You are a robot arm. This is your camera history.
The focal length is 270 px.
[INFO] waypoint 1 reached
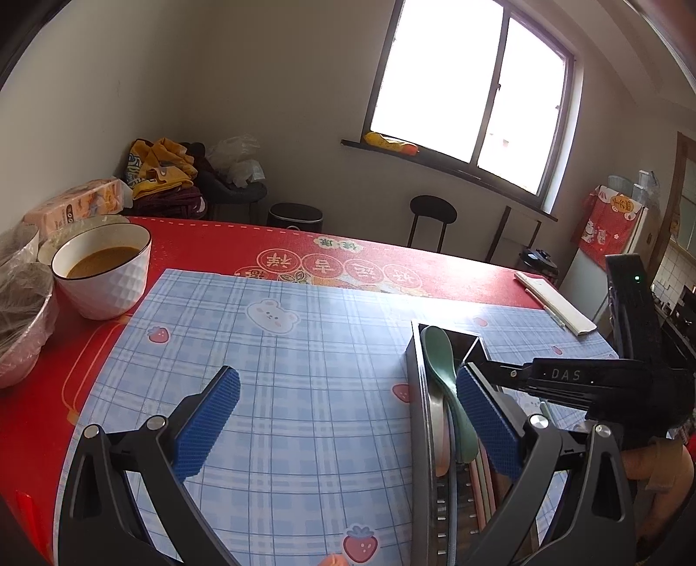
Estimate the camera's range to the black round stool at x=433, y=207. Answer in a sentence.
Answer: The black round stool at x=433, y=207 sits about 122.5 cm away.
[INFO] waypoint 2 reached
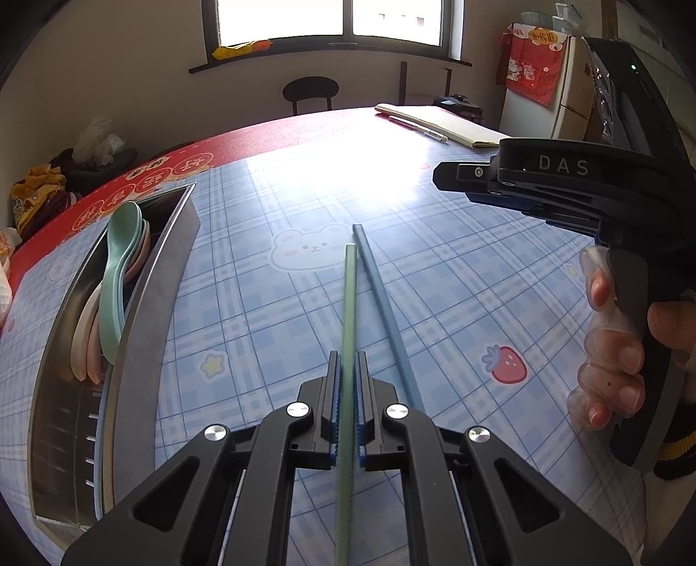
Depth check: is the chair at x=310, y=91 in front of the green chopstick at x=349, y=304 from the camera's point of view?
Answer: No.
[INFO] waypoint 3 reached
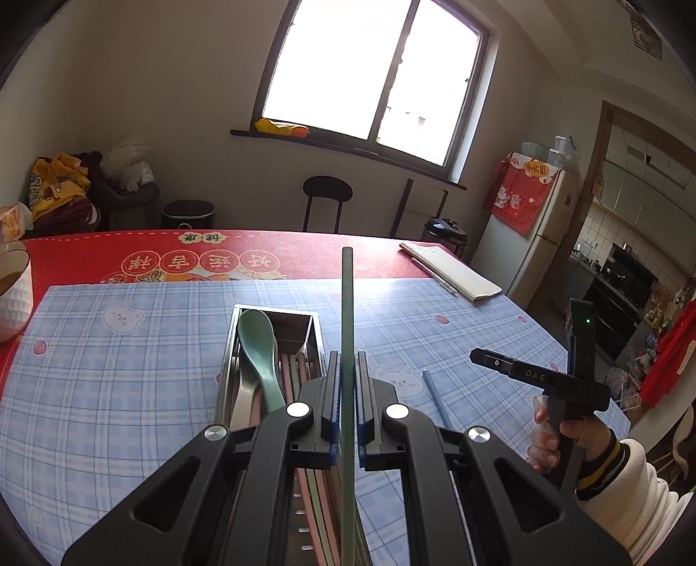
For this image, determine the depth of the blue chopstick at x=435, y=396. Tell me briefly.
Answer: Looks like 28.9 cm.
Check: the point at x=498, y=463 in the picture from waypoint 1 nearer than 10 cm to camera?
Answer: Yes.
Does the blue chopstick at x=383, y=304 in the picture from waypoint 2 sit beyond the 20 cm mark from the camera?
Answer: No.
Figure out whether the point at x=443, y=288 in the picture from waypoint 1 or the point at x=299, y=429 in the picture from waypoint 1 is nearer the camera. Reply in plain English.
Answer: The point at x=299, y=429 in the picture from waypoint 1, I think.
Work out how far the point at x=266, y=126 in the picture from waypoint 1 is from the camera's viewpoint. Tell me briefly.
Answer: Somewhere near 98.4 cm.
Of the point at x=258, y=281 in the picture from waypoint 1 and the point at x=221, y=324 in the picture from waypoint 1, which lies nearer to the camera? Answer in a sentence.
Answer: The point at x=221, y=324 in the picture from waypoint 1 sits closer.
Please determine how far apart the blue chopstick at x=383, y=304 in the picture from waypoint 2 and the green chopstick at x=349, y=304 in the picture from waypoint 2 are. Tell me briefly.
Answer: Somewhere around 2.2 cm.
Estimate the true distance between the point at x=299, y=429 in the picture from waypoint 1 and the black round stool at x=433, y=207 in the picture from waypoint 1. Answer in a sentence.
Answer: I'd say 124.1 cm.
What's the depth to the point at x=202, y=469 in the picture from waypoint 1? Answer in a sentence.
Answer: I'd say 14.3 cm.
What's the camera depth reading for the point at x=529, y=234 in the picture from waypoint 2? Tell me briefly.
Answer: About 20.8 cm.
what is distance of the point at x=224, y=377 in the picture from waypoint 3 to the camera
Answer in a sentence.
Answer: The point at x=224, y=377 in the picture from waypoint 3 sits about 19.8 cm away.
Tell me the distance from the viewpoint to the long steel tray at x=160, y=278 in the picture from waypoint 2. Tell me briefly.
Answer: Roughly 14.0 cm from the viewpoint.
